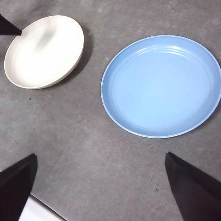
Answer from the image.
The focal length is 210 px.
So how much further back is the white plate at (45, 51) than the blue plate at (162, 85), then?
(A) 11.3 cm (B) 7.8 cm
A
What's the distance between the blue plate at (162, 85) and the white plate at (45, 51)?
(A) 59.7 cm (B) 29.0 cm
B
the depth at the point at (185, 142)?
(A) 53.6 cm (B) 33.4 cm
B
